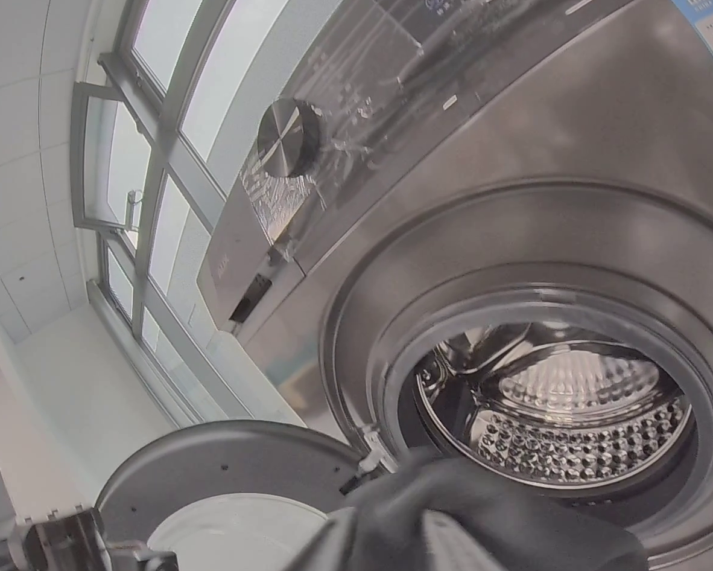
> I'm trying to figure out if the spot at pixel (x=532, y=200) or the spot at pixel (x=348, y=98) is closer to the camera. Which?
spot at pixel (x=532, y=200)
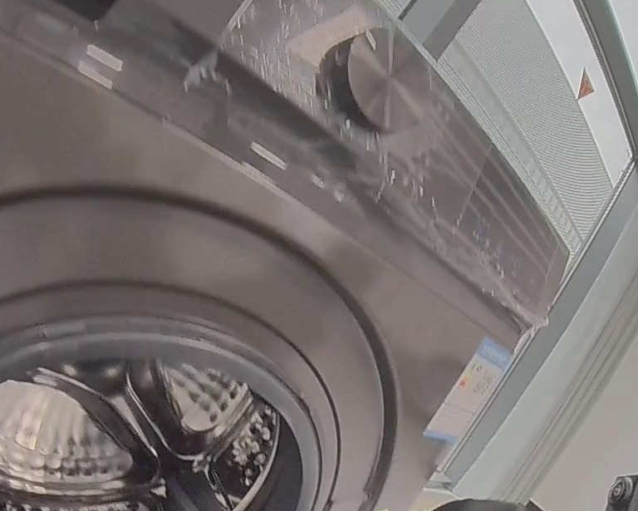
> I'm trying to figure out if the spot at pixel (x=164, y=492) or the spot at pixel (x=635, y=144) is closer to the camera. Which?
spot at pixel (x=164, y=492)
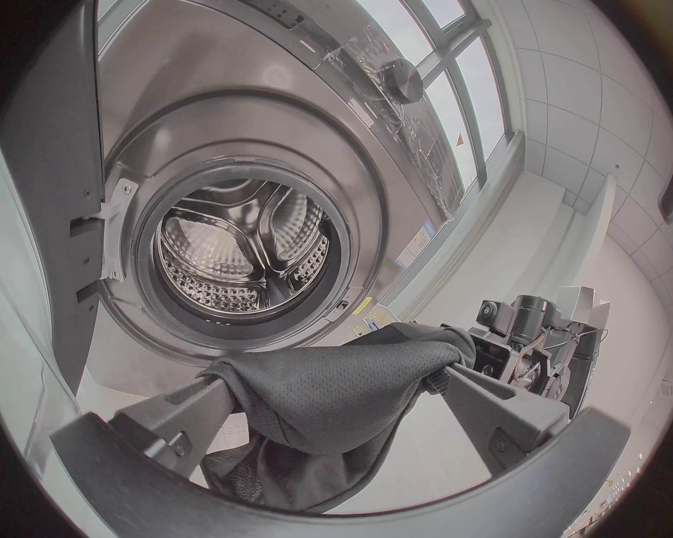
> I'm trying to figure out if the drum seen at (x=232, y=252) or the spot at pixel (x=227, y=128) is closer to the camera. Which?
spot at pixel (x=227, y=128)
